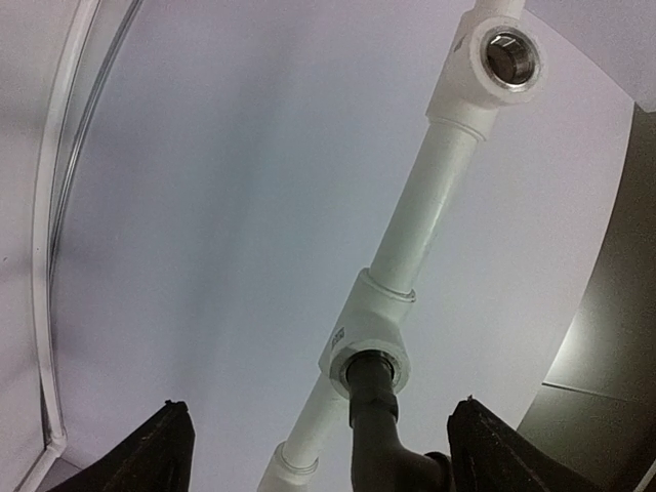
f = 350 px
**Question:** In this picture, how far from the camera is the top tee seen at column 367, row 326 in centimeters?
**Answer:** 16.4 centimetres

**Question:** What's the camera's distance to the surface at column 112, row 177 in centimeters?
**Answer:** 46.2 centimetres

**Question:** Which sits in front relative to the camera, the surface at column 549, row 410 or the surface at column 162, row 299?
**Answer:** The surface at column 162, row 299

**Question:** Which has the larger distance to the camera, the surface at column 469, row 244 or the surface at column 492, row 100?
**Answer:** The surface at column 469, row 244

**Question:** How far into the scene is the surface at column 265, row 160, counting from the camera in centimeters?
**Answer:** 47.8 centimetres

**Question:** Give me the range from the camera to the surface at column 201, row 185. (Unit: centimeters)
**Answer:** 47.6 centimetres

**Question:** How far is the top tee seen at column 367, row 326 away from the surface at column 492, row 100 in centimeters?
**Answer:** 11.6 centimetres

